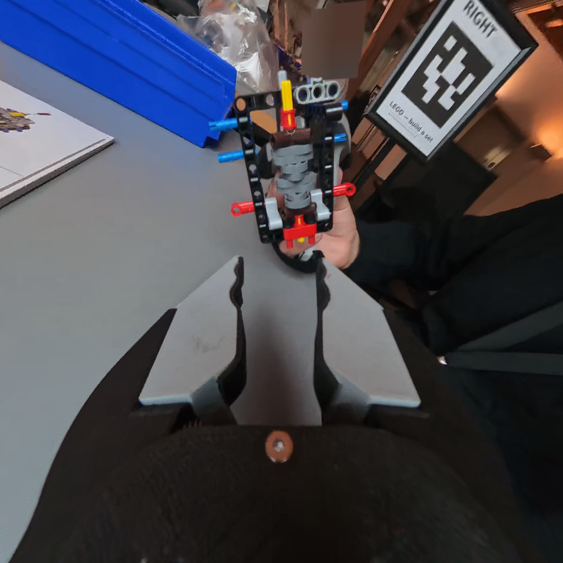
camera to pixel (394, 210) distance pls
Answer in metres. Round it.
1.02 metres.
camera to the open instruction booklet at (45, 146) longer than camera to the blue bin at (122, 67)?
No.
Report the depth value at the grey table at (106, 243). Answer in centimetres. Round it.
20 centimetres.
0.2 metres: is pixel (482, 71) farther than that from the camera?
Yes.
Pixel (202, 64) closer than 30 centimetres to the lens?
No.
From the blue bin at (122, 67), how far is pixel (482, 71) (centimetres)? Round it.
79 centimetres.
